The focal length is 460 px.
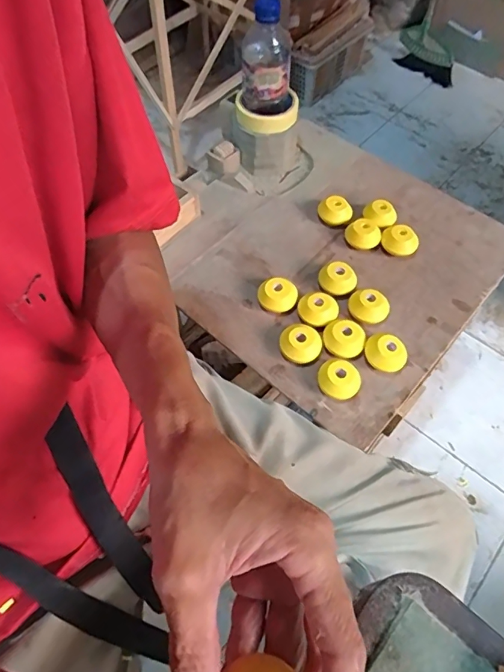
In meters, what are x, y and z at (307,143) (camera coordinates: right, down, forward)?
(0.093, -0.325, 0.784)

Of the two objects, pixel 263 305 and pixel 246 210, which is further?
pixel 246 210

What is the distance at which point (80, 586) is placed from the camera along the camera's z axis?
37.9 cm

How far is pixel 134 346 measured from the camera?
26.8 centimetres

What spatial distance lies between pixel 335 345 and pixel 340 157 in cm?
38.7

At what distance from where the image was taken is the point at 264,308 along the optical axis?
23.47 inches

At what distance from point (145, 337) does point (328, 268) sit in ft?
1.262

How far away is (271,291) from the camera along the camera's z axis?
58.2 centimetres

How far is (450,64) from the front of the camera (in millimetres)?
1839

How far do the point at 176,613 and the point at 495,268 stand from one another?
624 millimetres

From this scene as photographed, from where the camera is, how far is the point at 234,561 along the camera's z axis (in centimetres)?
18.4

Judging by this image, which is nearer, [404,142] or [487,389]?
[487,389]

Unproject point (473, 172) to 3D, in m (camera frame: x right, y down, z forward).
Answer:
(0.720, -0.534, 1.510)

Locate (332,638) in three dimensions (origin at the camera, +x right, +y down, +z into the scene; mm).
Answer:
(29, 109, 168)

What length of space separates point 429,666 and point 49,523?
27.6 centimetres

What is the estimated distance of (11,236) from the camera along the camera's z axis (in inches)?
9.16

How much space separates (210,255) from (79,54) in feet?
1.395

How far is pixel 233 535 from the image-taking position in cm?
18.4

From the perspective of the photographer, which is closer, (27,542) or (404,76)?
(27,542)

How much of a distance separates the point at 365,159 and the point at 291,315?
34.1 cm

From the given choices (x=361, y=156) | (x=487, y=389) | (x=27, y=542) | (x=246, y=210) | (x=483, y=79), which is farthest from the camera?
(x=483, y=79)

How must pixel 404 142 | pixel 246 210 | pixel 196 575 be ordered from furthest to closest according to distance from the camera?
pixel 404 142 → pixel 246 210 → pixel 196 575

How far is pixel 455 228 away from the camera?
685 mm
